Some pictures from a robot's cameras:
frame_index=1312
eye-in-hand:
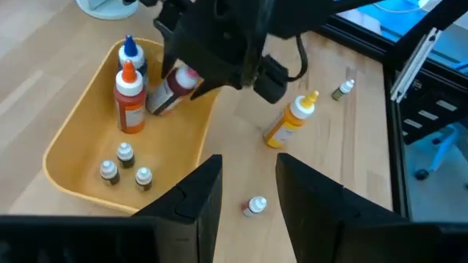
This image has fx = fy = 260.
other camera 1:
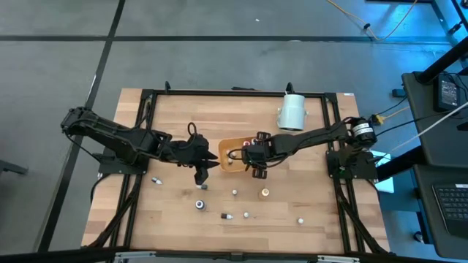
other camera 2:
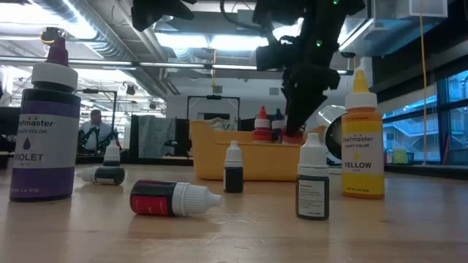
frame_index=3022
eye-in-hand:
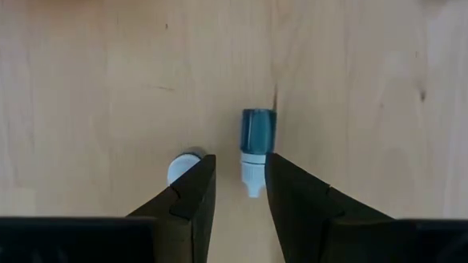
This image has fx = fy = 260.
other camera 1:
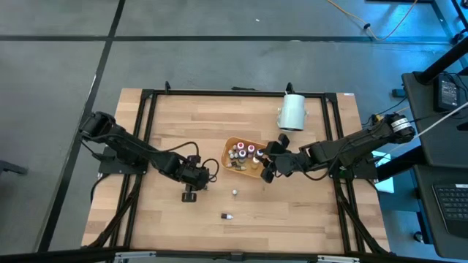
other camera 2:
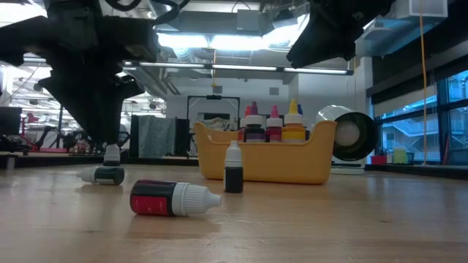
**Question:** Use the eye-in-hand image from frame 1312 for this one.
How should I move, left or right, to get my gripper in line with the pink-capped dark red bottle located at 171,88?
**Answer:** left

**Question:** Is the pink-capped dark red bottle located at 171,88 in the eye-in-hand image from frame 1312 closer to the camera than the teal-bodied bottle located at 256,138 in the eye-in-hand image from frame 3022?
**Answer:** no

